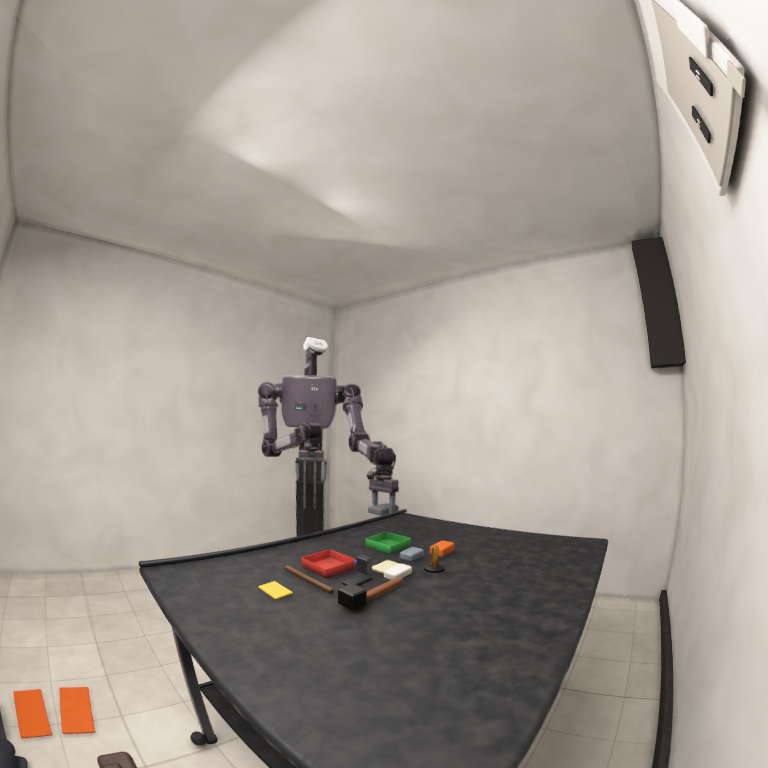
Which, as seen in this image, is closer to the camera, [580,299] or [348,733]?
[348,733]

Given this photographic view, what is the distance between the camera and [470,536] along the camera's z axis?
4.494ft

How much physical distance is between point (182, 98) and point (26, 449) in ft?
7.783

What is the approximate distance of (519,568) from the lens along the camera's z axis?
98.7cm

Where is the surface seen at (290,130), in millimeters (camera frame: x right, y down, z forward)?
(-428, -1159, 1269)

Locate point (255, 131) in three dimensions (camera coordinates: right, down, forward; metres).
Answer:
(-0.593, -1.166, 1.246)

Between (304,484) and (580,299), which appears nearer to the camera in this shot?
(304,484)

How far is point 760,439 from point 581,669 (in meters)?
1.402

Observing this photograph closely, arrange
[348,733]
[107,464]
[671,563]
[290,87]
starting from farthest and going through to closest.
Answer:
[107,464], [671,563], [290,87], [348,733]

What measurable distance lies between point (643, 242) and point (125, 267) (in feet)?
12.553

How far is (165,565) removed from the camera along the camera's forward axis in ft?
2.766

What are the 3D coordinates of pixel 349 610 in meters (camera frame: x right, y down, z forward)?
(-0.087, 0.571, 0.752)

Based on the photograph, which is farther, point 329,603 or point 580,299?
point 580,299

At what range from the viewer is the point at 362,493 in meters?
3.378

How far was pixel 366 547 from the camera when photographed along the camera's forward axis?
48.96 inches

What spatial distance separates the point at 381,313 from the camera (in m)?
3.462

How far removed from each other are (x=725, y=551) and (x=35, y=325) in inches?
152.13

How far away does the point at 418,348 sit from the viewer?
3131mm

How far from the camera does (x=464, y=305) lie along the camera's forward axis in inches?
112.88

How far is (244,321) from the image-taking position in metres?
3.005

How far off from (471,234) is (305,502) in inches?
79.90

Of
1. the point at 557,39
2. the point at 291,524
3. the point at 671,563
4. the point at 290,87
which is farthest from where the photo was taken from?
the point at 291,524

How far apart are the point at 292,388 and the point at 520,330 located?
69.09 inches
